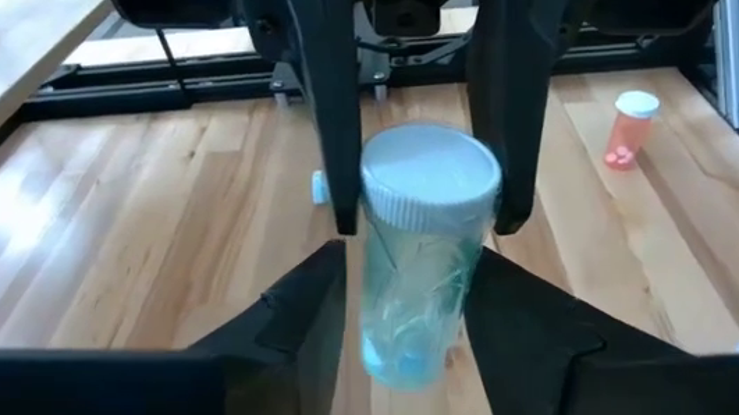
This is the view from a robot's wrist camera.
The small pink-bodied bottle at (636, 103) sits 306 millimeters from the gripper's fingertips.
